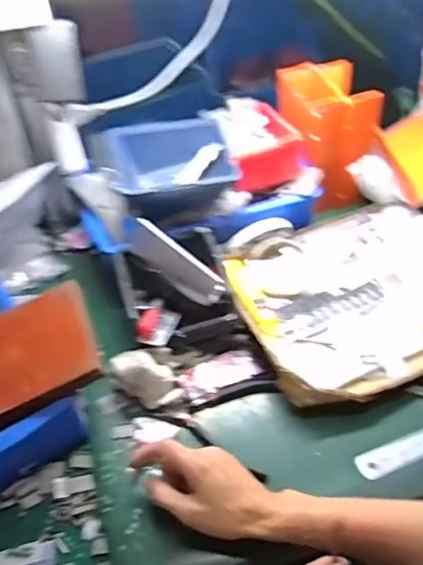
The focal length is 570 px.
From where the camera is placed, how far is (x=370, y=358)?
0.640 m

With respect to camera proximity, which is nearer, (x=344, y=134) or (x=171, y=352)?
(x=171, y=352)

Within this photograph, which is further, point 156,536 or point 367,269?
point 367,269

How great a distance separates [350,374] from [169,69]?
0.467 meters

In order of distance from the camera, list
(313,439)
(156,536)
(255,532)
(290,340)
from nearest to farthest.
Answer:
(255,532) → (156,536) → (313,439) → (290,340)

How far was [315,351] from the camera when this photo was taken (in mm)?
647

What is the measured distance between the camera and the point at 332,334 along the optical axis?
0.654m

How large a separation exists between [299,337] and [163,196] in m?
0.234

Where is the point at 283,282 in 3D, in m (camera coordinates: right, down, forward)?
(0.094, 0.001, 0.730)

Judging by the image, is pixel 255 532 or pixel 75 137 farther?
pixel 75 137

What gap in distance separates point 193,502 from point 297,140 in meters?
0.451

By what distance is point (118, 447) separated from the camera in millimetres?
603

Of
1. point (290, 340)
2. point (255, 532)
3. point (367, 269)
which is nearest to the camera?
point (255, 532)

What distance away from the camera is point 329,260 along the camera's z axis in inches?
29.61

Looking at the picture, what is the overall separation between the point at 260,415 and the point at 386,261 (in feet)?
0.881

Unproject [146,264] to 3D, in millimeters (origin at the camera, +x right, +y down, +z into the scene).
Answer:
(-75, -19, 691)

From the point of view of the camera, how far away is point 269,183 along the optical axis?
757 mm

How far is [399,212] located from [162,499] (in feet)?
1.674

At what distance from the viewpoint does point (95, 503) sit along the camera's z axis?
1.861 feet

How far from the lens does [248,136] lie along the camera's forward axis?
32.15 inches

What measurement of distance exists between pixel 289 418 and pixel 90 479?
22.2 centimetres

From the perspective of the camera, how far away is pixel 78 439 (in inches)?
24.31

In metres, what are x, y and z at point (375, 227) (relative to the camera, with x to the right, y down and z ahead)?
(0.224, -0.073, 0.772)
